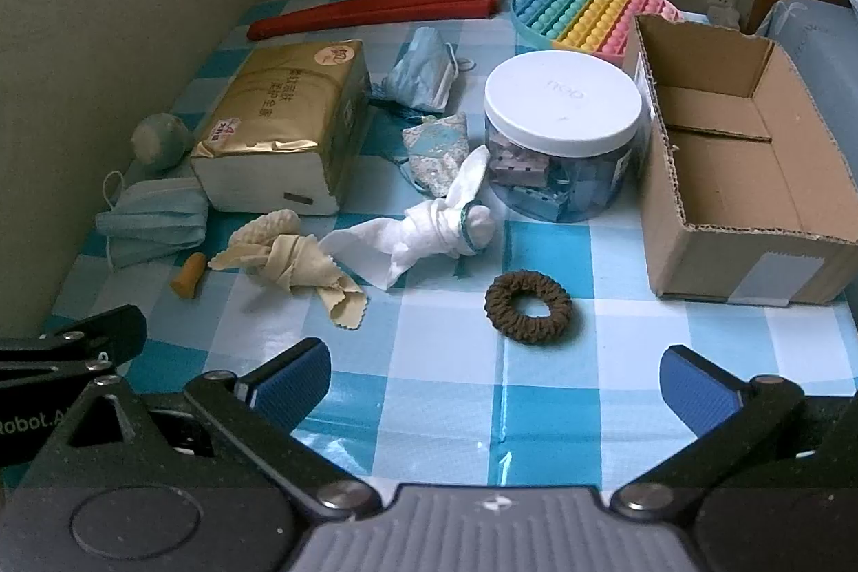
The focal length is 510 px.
Where would the blue mask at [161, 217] land, bottom or top, once the image is given a quarter-turn counterclockwise?
bottom
Is there more horizontal room between the cardboard box at [753, 210] and the right edge of the photo than between it and the left edge?
no
A vertical line sweeps across the photo from right to left. Which does it reach last, the blue mask or the brown hair scrunchie?
the blue mask
If the robot shifts sideways to the camera's right, does it go toward or away from the cardboard box at [753, 210]?
toward
